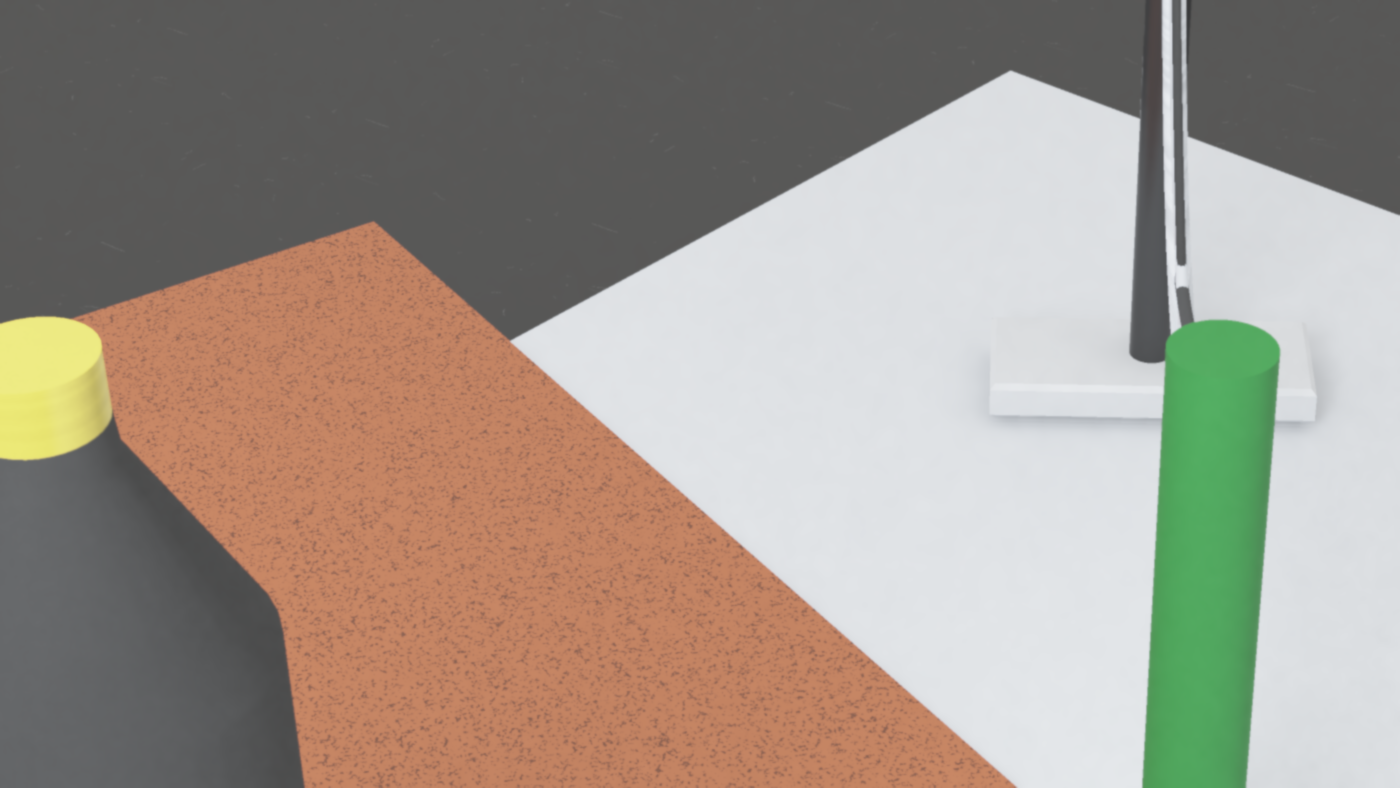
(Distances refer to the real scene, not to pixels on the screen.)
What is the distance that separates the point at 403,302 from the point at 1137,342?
30.4cm

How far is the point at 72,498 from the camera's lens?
62.7 centimetres

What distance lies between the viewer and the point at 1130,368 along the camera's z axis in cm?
115.8

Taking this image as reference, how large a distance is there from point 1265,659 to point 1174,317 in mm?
137

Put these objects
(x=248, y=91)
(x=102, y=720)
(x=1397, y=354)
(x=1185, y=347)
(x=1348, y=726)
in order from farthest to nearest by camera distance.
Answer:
(x=248, y=91), (x=1397, y=354), (x=1348, y=726), (x=1185, y=347), (x=102, y=720)

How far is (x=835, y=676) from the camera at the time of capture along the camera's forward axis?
1.028 m

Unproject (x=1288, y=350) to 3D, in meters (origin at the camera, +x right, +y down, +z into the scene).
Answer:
(0.226, -0.017, 1.165)

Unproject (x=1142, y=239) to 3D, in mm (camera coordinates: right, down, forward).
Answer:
(166, -58, 1134)

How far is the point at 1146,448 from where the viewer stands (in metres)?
1.141

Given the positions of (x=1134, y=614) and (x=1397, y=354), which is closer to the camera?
(x=1134, y=614)

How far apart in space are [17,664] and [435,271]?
6.135ft

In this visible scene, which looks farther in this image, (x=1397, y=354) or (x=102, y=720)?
(x=1397, y=354)

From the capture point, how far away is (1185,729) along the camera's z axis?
0.848 m

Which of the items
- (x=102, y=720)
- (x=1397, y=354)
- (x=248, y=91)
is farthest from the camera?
(x=248, y=91)

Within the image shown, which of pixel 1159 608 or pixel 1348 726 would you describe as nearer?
pixel 1159 608

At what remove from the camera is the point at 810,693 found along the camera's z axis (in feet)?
3.350

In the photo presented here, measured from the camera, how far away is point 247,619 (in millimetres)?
659

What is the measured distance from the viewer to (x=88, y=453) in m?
0.627

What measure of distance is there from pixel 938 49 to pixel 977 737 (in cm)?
185.7

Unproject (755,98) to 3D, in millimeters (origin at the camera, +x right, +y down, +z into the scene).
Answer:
(50, -266, 2732)

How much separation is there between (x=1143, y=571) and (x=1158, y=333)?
11.7cm

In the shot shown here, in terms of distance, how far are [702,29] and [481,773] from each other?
1923 mm

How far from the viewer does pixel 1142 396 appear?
3.764 feet
